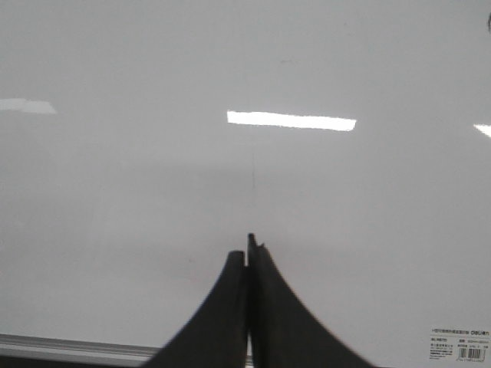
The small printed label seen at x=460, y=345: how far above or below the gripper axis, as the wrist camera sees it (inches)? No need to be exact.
The up/down move of the end effector in its own frame that lines it up with the small printed label seen at x=460, y=345 is 7 inches down.

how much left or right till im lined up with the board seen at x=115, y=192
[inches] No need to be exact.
Centering the tool tip on the board seen at x=115, y=192 calls for a sideways translation of 4 inches left.

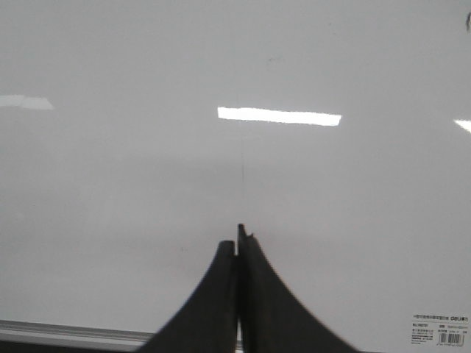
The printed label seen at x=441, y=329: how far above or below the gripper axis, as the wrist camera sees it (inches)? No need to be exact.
The up/down move of the end effector in its own frame that lines it up with the printed label seen at x=441, y=329 is 7 inches down.

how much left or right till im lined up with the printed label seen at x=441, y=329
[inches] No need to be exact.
Centering the tool tip on the printed label seen at x=441, y=329 calls for a sideways translation of 7 inches right.

